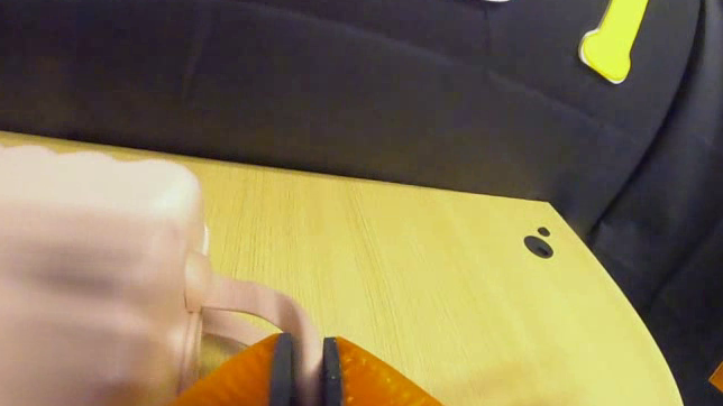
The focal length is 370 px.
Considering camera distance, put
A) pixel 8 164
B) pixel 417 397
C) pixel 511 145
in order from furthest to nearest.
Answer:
pixel 511 145
pixel 8 164
pixel 417 397

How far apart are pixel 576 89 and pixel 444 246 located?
310mm

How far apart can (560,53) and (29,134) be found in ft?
2.253

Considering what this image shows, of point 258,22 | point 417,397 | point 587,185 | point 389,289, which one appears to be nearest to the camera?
point 417,397

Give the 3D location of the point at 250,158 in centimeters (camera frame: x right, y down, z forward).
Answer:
(-13.7, -6.2, 42.8)

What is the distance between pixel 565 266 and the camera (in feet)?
1.597

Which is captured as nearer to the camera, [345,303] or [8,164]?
[8,164]

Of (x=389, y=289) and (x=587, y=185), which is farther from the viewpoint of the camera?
(x=587, y=185)

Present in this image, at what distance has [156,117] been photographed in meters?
0.341

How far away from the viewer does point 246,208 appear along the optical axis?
39.0cm

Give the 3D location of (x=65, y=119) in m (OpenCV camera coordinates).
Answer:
(-0.343, -0.108, 0.305)

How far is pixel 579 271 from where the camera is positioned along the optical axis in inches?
19.08

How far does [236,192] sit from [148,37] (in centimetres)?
22.2

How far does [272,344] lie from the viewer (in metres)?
0.127

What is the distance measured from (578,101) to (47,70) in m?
0.674

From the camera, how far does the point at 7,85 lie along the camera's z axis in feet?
0.782

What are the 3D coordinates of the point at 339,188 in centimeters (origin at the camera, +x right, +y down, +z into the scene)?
(-2.9, -2.1, 47.2)

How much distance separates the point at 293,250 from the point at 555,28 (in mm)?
425

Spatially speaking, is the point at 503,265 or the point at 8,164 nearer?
the point at 8,164

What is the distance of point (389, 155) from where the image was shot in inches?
18.24

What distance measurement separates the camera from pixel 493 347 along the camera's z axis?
34.2 cm

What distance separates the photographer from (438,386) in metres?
0.284

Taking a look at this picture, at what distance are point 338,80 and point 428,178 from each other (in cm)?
22.8
